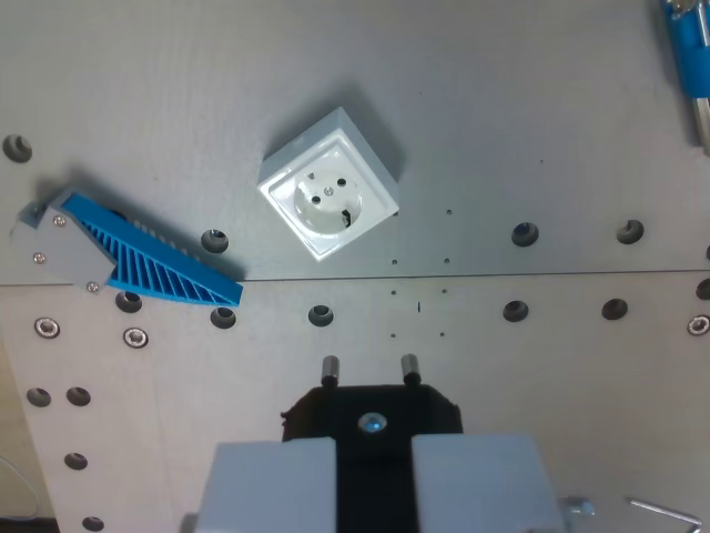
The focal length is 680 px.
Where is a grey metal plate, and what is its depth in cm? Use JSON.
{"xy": [508, 113], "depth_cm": 41.7}
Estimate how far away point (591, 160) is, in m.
0.432
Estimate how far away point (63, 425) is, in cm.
53.2
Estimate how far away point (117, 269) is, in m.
0.431
